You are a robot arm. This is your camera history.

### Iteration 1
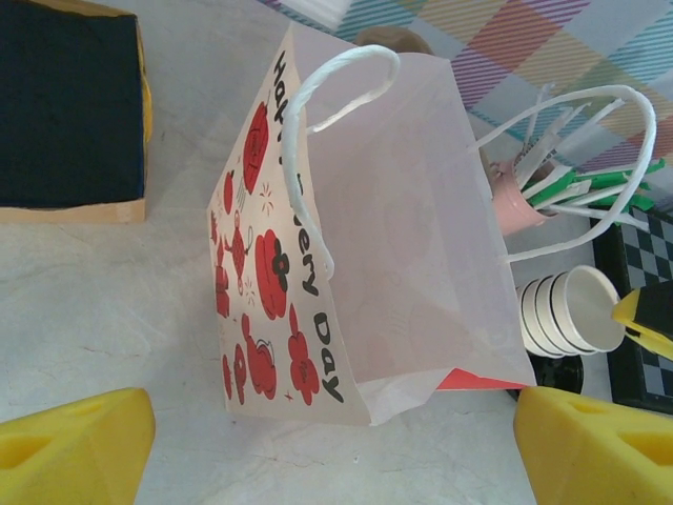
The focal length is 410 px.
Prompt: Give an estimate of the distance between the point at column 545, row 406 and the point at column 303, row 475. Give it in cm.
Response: 38.1

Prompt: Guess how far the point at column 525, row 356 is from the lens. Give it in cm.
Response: 22.2

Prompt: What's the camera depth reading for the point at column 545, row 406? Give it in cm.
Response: 8.1

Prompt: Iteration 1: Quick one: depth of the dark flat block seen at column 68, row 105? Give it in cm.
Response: 37.7

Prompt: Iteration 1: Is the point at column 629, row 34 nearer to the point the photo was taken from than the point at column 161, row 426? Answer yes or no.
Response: No


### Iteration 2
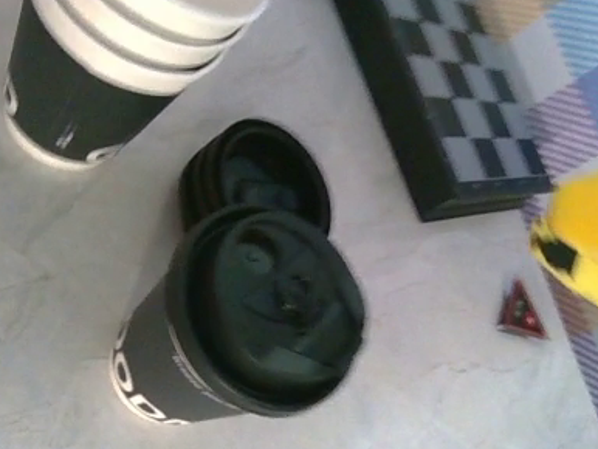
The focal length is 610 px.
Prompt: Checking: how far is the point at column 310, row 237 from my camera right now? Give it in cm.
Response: 25.8

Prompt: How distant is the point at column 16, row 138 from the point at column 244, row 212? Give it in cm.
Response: 15.0

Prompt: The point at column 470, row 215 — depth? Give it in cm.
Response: 56.4


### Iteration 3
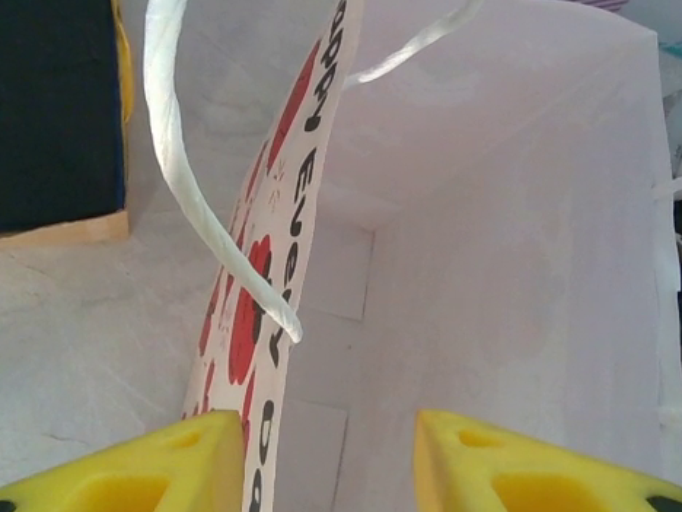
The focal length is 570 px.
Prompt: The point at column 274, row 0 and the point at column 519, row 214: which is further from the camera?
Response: point at column 274, row 0


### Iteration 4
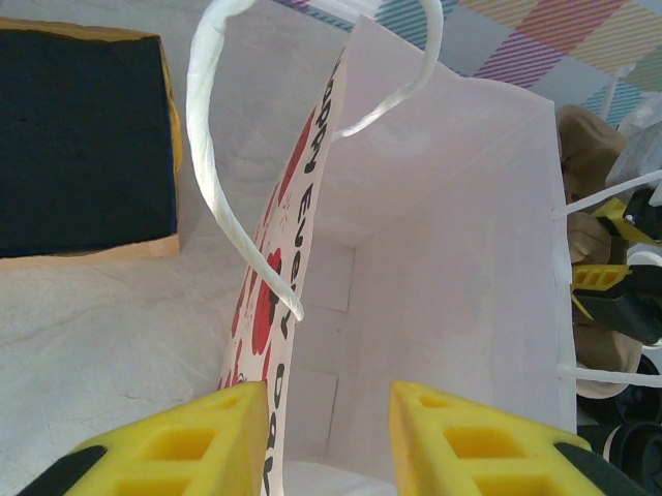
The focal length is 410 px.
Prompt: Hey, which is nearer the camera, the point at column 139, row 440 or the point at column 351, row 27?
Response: point at column 139, row 440

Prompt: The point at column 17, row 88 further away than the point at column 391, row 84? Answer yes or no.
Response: Yes

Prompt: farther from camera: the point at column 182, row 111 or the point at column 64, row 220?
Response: point at column 182, row 111

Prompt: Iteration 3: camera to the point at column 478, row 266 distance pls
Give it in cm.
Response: 28.6


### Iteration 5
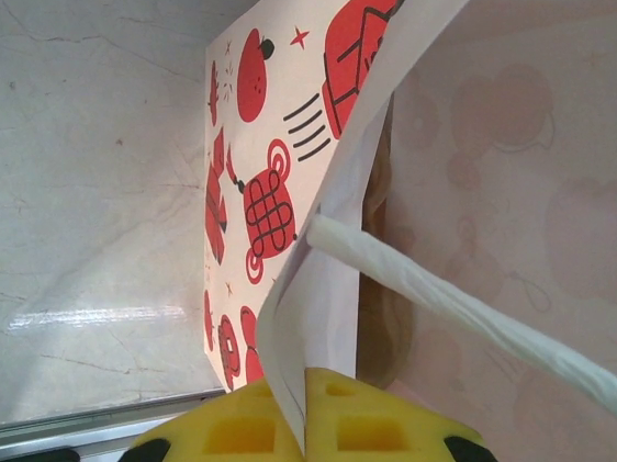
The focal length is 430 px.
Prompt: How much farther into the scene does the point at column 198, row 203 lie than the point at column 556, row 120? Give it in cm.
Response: 8.0

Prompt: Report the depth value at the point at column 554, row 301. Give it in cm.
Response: 20.5

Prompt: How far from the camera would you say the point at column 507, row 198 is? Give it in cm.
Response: 22.6

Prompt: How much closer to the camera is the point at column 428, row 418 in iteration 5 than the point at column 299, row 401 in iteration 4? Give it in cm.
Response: 30.9

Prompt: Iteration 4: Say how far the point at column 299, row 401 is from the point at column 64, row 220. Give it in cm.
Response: 25.3

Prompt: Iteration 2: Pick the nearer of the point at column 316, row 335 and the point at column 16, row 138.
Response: point at column 316, row 335

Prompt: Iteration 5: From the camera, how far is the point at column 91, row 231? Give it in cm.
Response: 26.0

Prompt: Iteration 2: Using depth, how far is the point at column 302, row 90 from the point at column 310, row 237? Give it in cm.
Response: 25.9

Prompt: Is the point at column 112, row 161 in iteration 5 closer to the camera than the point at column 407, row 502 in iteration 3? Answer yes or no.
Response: Yes

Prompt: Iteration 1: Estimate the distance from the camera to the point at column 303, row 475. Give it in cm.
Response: 40.6

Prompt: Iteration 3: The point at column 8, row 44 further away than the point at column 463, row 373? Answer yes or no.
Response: Yes

